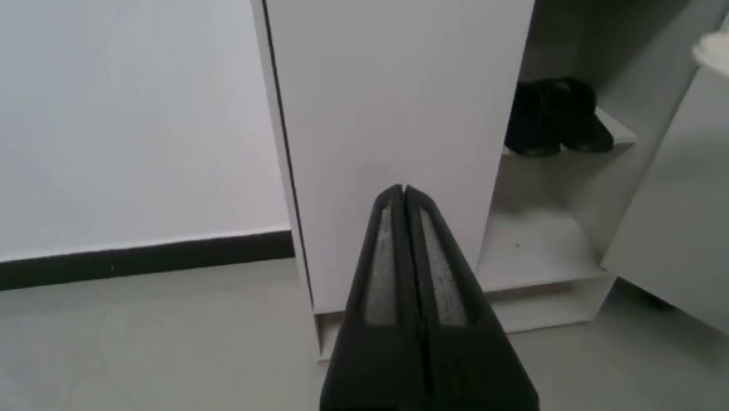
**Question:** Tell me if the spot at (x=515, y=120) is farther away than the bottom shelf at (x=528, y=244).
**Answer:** No.

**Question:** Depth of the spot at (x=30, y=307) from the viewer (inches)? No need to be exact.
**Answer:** It's 29 in away.

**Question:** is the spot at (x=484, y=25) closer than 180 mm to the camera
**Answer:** No.

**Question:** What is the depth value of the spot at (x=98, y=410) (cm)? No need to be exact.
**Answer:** Roughly 59 cm from the viewpoint.

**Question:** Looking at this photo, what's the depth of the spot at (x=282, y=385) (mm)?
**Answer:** I'd estimate 618 mm.

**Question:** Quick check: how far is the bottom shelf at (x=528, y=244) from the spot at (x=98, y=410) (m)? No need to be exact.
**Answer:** That's roughly 0.70 m.

